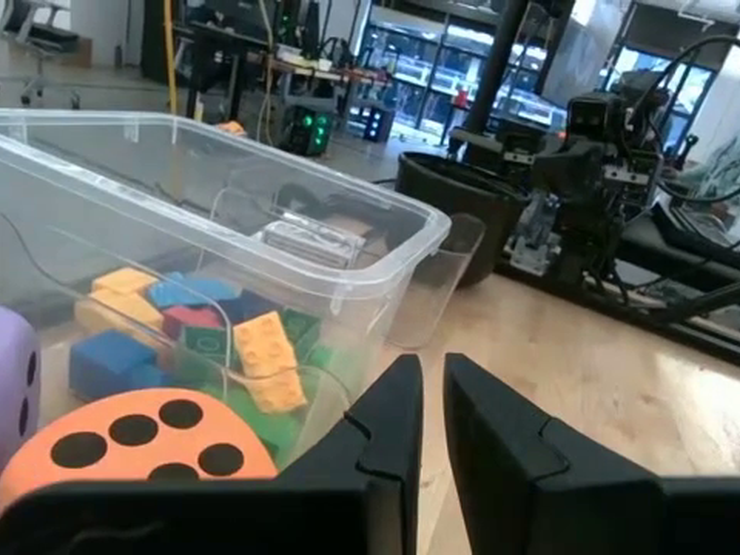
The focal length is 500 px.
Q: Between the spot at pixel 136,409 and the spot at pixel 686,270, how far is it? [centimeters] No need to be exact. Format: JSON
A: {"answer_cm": 103}
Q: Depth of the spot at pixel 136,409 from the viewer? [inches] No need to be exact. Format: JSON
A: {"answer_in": 8}
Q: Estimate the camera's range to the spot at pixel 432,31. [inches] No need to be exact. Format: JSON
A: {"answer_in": 183}
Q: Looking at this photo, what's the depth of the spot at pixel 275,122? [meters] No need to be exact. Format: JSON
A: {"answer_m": 4.75}
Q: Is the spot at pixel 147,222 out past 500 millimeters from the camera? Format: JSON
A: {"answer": false}
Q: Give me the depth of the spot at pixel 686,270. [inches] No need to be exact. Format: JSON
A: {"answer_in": 37}
